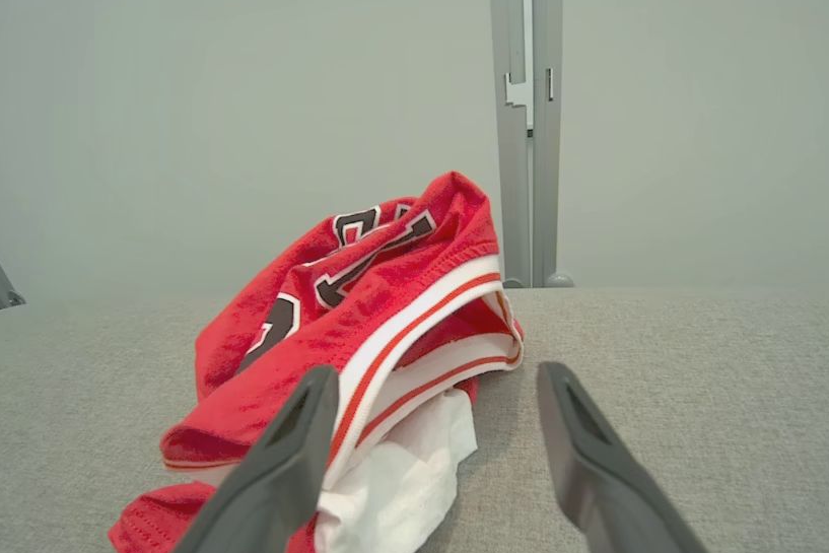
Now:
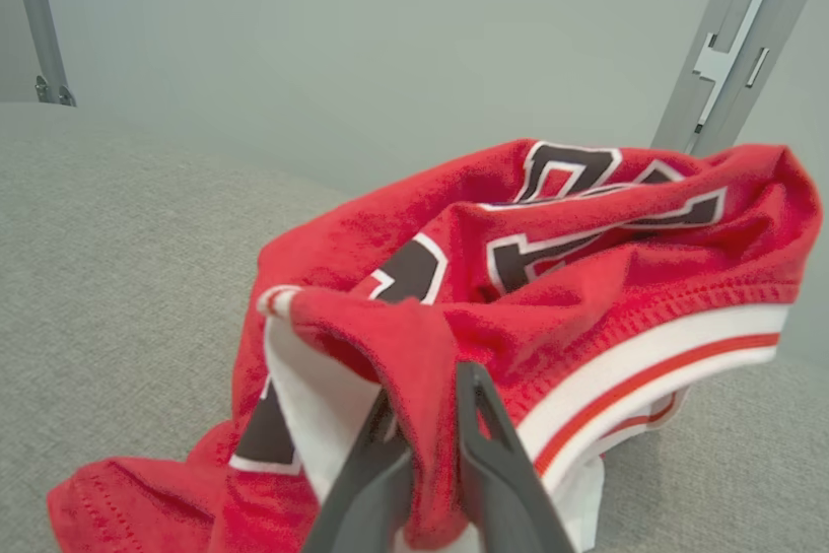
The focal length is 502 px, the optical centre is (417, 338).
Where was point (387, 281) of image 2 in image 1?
[269, 327]
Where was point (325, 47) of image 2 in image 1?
[222, 184]
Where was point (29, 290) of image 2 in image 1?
[50, 435]
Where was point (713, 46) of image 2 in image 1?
[512, 81]
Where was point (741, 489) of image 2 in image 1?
[584, 382]
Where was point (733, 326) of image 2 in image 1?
[460, 278]
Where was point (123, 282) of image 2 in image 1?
[116, 406]
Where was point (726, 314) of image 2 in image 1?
[453, 273]
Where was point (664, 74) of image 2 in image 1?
[485, 114]
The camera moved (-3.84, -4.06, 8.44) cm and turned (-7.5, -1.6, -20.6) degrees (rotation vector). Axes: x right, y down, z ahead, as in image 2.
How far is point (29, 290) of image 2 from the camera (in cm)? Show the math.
Match in image 1: (50, 435)
Lens distortion: small
Corrected for the turn = (50, 435) rotated by (7.5, 1.6, 20.6) degrees = (72, 239)
Parallax in y = 239 − 290 = -51 px
Pixels from centre = 239 − 338 = -99 px
Depth = (focal length × move down − pixels from centre × move ahead) / parallax = (502 × (-4.06) − (-99) × 8.44) / (-51) = (-2038.12 − (-835.56)) / (-51) = -1202.56 / (-51) = 23.6 cm
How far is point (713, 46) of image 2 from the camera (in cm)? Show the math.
Match in image 1: (512, 81)
Lens distortion: too large to triangulate
Depth ≈ 46.6 cm
